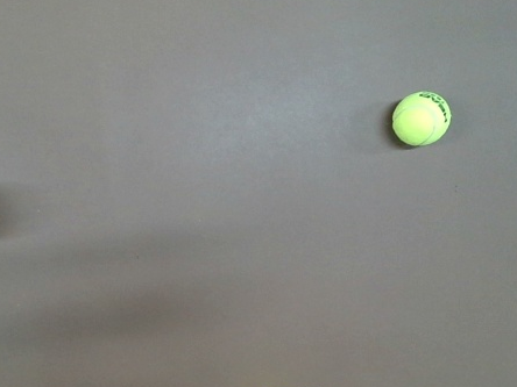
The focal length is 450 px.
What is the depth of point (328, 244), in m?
0.626
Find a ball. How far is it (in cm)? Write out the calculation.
Location: (420, 120)
Edge pixels: (421, 92), (421, 145)
Span in pixels = 145 − 92 = 53 px
True span ≈ 6.4 cm
Depth = focal length × true span / span in pixels = 450 × 6.4 / 53 = 54.3 cm
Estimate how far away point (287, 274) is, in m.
0.635
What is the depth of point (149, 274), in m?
0.641
